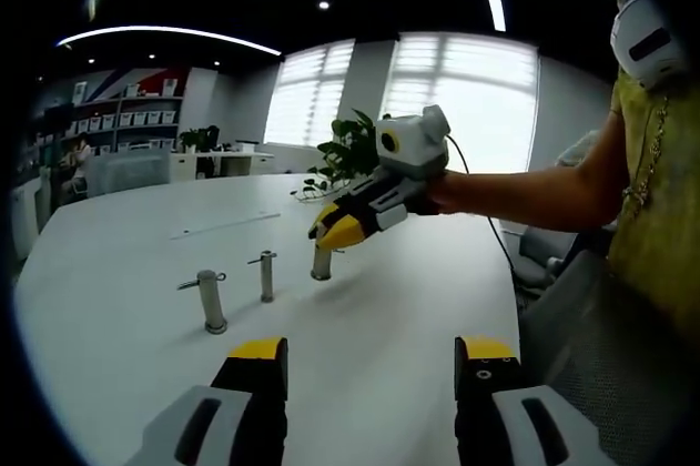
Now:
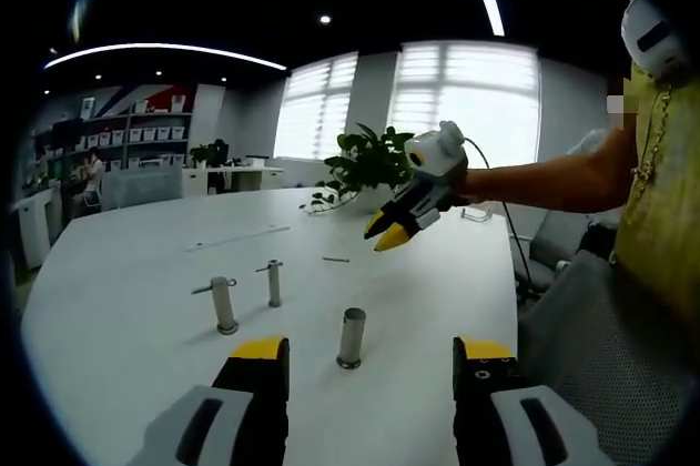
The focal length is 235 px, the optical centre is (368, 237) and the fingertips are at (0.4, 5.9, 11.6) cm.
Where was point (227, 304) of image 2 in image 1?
[216, 300]
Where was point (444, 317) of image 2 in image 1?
[441, 315]
